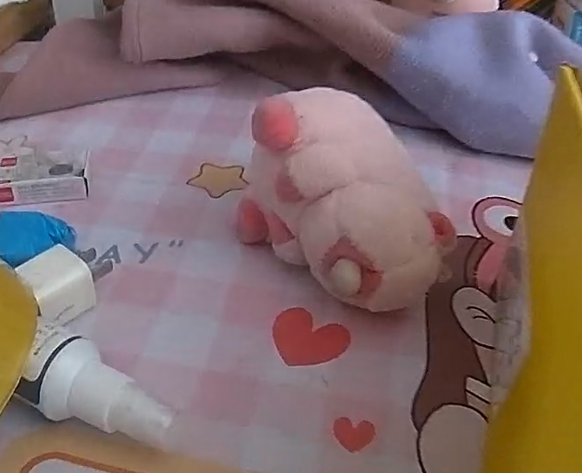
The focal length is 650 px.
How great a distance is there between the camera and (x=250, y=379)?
0.26 m

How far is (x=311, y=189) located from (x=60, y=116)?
0.23 metres

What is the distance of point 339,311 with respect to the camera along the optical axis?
29.5cm

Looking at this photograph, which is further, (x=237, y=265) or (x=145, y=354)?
(x=237, y=265)

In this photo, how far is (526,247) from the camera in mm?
253

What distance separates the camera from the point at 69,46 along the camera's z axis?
423 millimetres

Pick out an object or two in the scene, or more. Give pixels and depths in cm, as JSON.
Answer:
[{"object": "pink plush pig", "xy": [333, 203], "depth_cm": 27.1}, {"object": "open yellow box", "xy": [570, 335], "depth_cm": 17.3}]

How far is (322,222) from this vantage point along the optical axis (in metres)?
0.27

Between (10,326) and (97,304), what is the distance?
0.243 feet

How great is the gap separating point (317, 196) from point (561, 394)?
138 millimetres

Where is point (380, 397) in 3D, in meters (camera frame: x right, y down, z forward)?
(0.038, 0.063, 0.259)

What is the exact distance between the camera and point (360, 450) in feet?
0.78

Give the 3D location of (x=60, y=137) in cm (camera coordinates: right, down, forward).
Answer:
(-14.4, -6.6, 40.0)

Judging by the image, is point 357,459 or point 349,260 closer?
point 357,459

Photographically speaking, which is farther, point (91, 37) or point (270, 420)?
point (91, 37)

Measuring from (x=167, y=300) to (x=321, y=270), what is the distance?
0.07 m

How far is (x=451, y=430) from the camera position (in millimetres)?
249

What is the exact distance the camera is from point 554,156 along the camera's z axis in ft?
0.76
